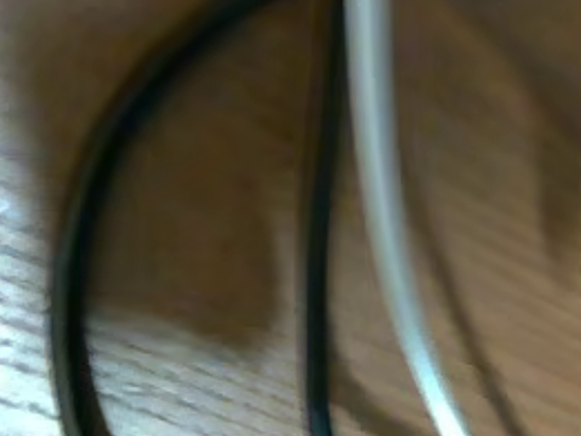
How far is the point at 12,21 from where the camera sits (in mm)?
101

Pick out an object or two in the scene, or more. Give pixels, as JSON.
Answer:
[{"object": "black cord", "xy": [81, 288]}, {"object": "white cord", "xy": [381, 199]}]

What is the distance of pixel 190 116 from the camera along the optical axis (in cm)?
10.7

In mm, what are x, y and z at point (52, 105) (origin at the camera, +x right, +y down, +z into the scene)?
(-30, -14, 104)

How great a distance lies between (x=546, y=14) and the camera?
0.363 feet

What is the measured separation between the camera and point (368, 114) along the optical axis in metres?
0.111

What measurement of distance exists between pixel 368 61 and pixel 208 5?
0.077ft

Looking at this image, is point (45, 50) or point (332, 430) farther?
point (332, 430)

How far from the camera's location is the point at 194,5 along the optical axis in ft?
0.339

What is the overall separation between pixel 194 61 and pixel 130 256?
29 millimetres

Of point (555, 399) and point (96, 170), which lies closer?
point (96, 170)

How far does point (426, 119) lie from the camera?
11.2 cm

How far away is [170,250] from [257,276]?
13mm

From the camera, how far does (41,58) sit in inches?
4.03

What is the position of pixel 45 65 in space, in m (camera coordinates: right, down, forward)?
(-0.031, -0.019, 0.103)

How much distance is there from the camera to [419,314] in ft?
0.396

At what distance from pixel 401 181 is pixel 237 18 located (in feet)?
0.111
